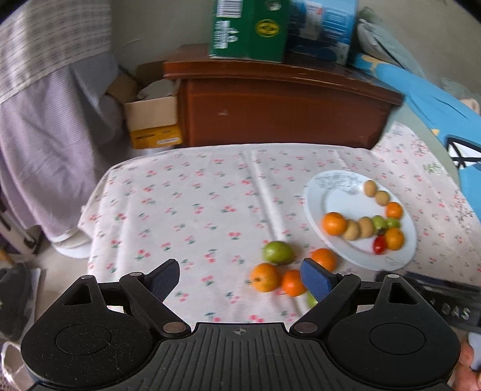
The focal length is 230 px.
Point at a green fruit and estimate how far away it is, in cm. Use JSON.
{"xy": [278, 253], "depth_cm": 24.4}
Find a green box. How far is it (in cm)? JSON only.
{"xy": [248, 29], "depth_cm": 25.5}
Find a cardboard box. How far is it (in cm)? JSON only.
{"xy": [321, 26], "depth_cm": 41.5}
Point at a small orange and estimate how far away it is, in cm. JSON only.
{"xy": [324, 257], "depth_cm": 23.9}
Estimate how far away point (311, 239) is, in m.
0.28
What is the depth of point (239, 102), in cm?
35.5
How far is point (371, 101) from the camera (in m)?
0.38
